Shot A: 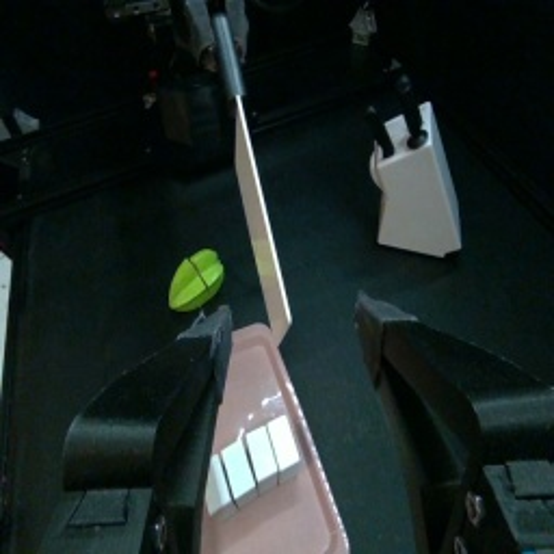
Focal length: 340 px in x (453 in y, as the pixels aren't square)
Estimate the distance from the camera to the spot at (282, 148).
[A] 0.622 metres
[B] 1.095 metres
[A] 0.622 metres
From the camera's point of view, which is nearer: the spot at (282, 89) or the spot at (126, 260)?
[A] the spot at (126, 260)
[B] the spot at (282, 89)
[A] the spot at (126, 260)
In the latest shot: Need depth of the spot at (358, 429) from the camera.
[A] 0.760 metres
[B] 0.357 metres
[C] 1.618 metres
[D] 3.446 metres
[B] 0.357 metres
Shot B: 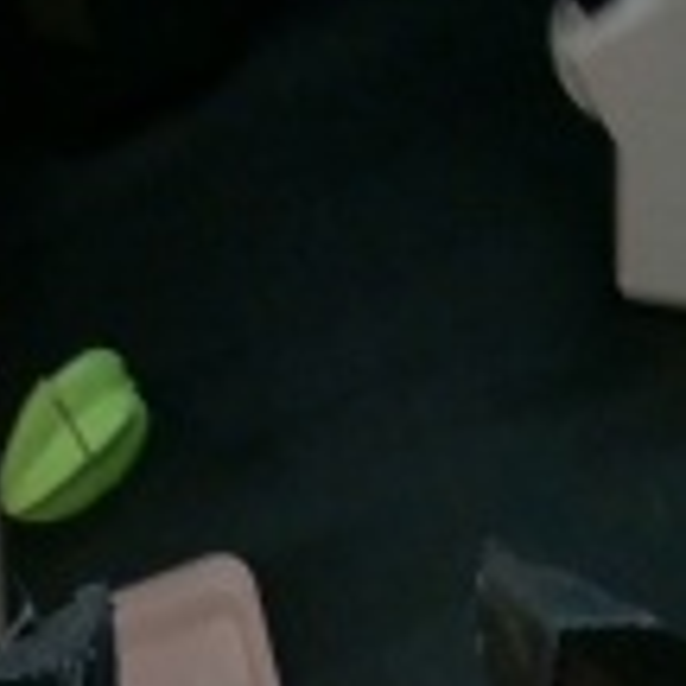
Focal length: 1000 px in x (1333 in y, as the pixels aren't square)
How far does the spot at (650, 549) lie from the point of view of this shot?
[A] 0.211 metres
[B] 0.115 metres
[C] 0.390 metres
[C] 0.390 metres
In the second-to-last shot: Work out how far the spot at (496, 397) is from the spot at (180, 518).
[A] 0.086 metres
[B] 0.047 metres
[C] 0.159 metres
[A] 0.086 metres
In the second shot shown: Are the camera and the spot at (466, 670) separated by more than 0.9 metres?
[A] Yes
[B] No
[B] No
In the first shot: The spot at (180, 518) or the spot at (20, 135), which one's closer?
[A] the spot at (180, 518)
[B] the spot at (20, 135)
[A] the spot at (180, 518)
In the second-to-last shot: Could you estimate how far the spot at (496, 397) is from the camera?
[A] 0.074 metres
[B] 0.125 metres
[A] 0.074 metres
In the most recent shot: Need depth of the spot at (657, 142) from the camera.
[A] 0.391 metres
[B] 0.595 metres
[A] 0.391 metres
